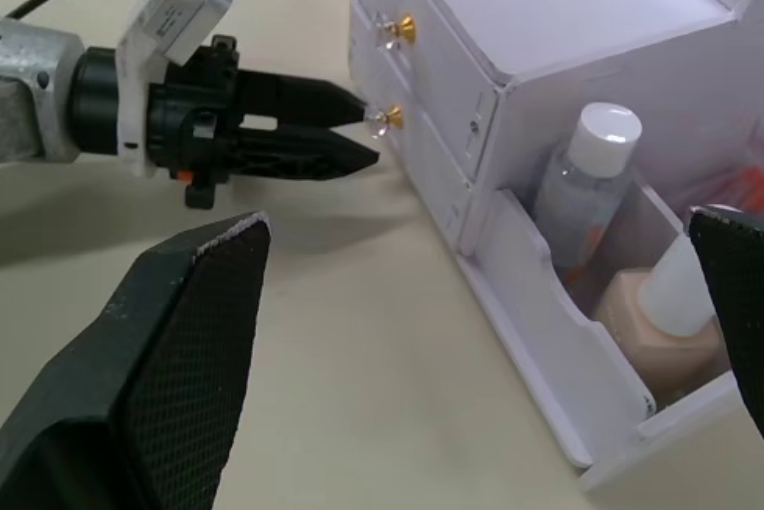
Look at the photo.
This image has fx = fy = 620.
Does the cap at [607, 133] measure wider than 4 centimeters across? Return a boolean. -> false
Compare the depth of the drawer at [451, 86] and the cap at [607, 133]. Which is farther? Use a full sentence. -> Ranking the drawer at [451, 86] and the cap at [607, 133] by depth, the farther comes out as the drawer.
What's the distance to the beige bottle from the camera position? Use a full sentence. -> Seen from the camera, the beige bottle lies at a depth of 21.9 centimeters.
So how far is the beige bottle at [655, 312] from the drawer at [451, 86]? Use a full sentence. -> The distance separating the beige bottle at [655, 312] and the drawer at [451, 86] is roughly 12.2 centimeters.
